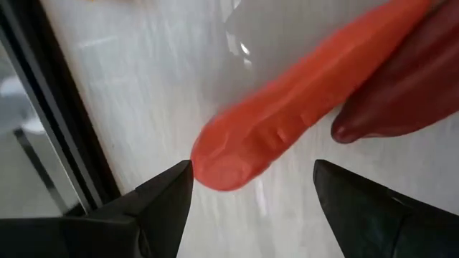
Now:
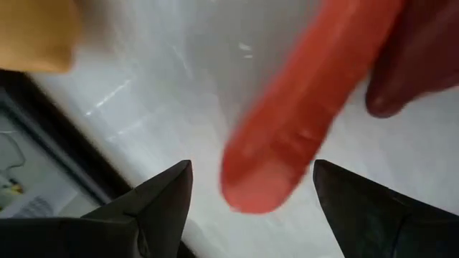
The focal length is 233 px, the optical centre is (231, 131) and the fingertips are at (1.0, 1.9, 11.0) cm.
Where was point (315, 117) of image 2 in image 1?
[292, 123]
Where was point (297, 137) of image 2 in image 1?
[274, 135]
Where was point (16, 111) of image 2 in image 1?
[14, 26]
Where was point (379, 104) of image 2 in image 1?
[341, 132]
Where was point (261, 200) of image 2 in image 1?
[224, 179]
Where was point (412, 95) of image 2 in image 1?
[365, 133]
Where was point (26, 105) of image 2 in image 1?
[26, 24]
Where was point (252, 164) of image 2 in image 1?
[229, 146]
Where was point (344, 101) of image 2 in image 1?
[319, 119]
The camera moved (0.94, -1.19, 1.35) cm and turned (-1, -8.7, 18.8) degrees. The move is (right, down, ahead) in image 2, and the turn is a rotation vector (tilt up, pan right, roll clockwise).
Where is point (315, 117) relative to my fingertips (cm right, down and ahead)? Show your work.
Match in image 1: (292, 123)
Lens distortion: small
With the camera's turn undone = (292, 123) rotated by (1, 8.7, -18.8) degrees = (324, 92)
Parallax in y = 92 - 117 = -25 px
Pixels from centre = 92 - 131 = -39 px
Depth = (focal length · move down - pixels from centre · move ahead) / parallax = (233 · (-1.19) - (-39) · 1.35) / (-25) = (-277.27 - (-52.65)) / (-25) = -224.62 / (-25) = 9.0 cm
Right of the camera = (x - centre x) · depth / focal length = (315 - 231) · 9.0 / 233 = 3.2 cm
Down from the camera = (y - centre y) · depth / focal length = (117 - 131) · 9.0 / 233 = -0.5 cm
From the fingertips = (right, down, depth) - fingertips = (3.2, -0.5, 9.0) - (1.0, 1.9, 11.0) = (2.2, -2.4, -2.0) cm
Between the fingers? no
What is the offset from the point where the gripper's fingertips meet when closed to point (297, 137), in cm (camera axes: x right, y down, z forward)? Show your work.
Match in image 1: (274, 135)
Lens distortion: small
With the camera's turn undone = (274, 135) rotated by (1, 8.7, -18.8) degrees = (310, 111)
Parallax in y = 111 - 137 = -26 px
Pixels from centre = 111 - 131 = -20 px
Depth = (focal length · move down - pixels from centre · move ahead) / parallax = (233 · (-1.19) - (-20) · 1.35) / (-26) = (-277.27 - (-27)) / (-26) = -250.27 / (-26) = 9.6 cm
Right of the camera = (x - centre x) · depth / focal length = (297 - 231) · 9.6 / 233 = 2.7 cm
Down from the camera = (y - centre y) · depth / focal length = (137 - 131) · 9.6 / 233 = 0.2 cm
From the fingertips = (right, down, depth) - fingertips = (2.7, 0.2, 9.6) - (1.0, 1.9, 11.0) = (1.7, -1.7, -1.4) cm
Between the fingers? no
